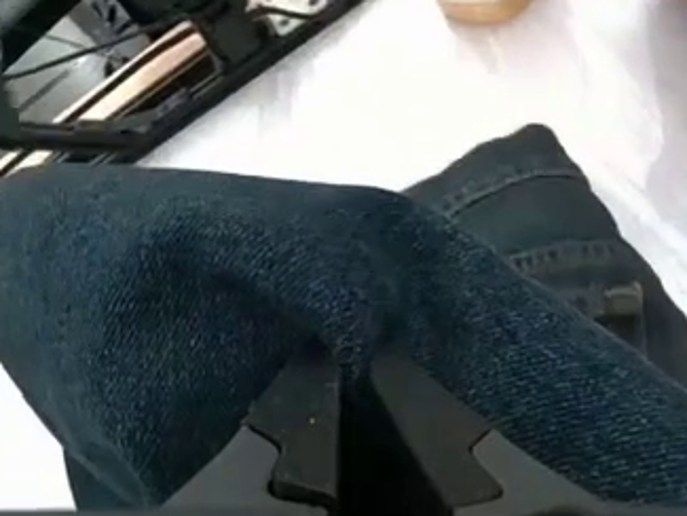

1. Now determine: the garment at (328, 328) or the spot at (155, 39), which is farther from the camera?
the spot at (155, 39)
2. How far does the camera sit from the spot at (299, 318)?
0.106 m
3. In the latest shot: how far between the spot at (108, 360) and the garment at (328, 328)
0.045 m
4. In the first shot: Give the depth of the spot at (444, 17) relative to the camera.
0.553 m
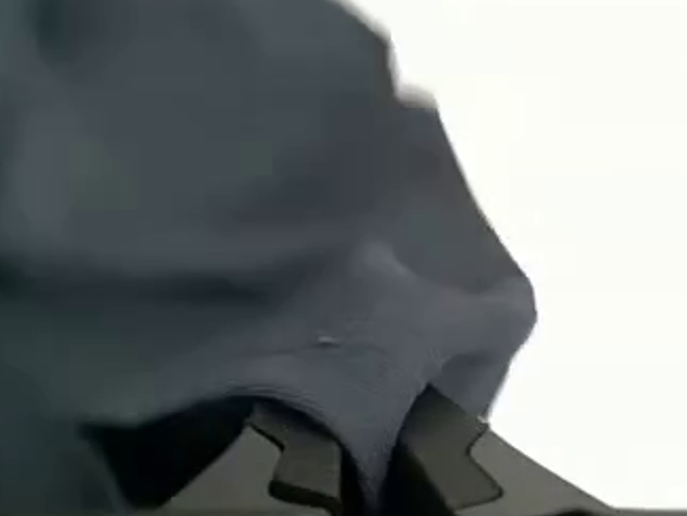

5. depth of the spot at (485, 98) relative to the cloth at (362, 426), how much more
0.191 m
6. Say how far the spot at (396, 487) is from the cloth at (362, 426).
0.007 m
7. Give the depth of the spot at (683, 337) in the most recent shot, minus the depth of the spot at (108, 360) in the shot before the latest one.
0.132 m
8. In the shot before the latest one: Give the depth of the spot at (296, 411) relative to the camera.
0.076 m
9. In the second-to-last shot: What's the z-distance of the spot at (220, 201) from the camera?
0.122 m
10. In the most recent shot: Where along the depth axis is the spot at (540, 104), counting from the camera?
0.271 m
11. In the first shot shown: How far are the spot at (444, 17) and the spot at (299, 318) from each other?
0.498 m
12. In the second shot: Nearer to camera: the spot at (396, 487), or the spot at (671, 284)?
the spot at (396, 487)
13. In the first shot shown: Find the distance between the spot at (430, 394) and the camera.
0.083 m
